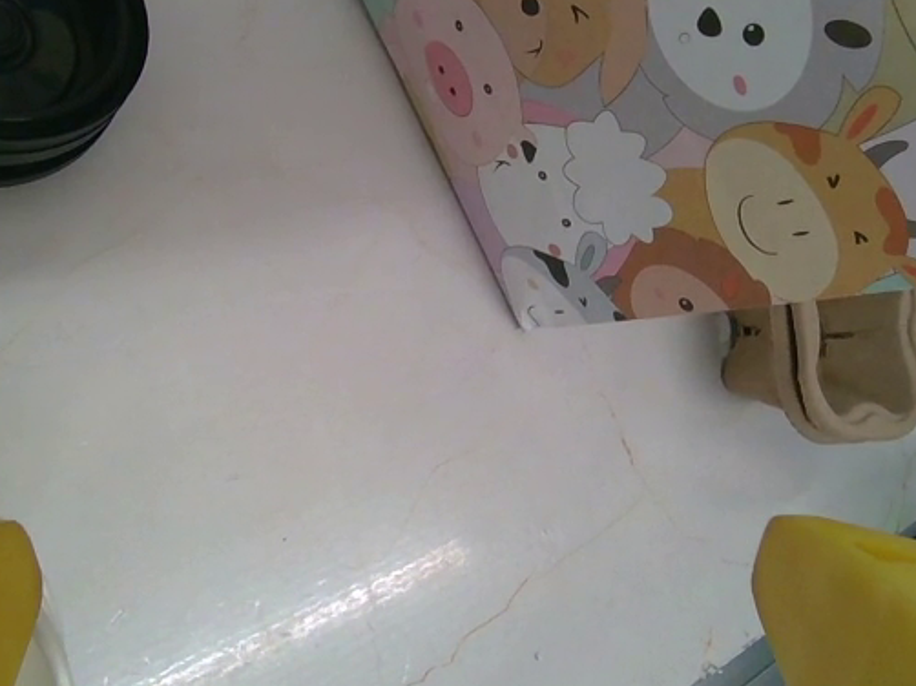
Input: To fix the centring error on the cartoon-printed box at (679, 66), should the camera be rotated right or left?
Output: right
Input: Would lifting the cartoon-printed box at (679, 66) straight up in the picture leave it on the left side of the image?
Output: no
